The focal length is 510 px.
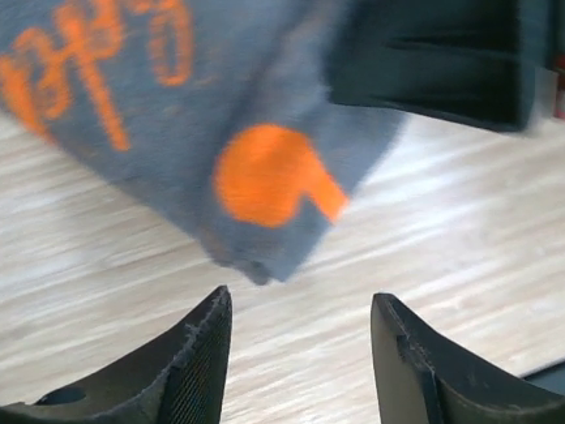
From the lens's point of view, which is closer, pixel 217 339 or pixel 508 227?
pixel 217 339

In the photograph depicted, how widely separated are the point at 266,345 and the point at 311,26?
0.141 metres

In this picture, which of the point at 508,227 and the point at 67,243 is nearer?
the point at 67,243

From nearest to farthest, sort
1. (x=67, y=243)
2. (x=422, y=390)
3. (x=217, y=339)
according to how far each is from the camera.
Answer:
(x=422, y=390) → (x=217, y=339) → (x=67, y=243)

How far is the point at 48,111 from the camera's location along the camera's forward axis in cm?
18.6

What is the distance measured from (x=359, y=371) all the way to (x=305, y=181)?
10.9 centimetres

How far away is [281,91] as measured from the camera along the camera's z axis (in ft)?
0.643

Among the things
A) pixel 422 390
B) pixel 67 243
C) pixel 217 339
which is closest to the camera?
pixel 422 390

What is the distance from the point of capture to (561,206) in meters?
0.252

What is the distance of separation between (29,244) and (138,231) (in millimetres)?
44

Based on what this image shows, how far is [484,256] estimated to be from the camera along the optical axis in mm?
250

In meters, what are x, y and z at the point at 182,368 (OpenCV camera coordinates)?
(-0.017, 0.027, 0.089)

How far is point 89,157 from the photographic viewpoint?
7.60 inches

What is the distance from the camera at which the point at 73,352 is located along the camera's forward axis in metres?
0.227

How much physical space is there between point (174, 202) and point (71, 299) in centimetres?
6.6

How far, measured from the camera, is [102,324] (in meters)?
0.227

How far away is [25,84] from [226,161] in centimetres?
7.2

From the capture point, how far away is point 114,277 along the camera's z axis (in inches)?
8.81

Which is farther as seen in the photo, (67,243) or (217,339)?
(67,243)

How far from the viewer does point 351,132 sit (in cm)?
20.7

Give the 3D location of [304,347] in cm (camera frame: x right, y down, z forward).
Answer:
(1.1, 6.5, 24.4)

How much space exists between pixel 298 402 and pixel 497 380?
0.185 metres

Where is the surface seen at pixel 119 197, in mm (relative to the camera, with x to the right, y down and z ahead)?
(-67, -6, 218)
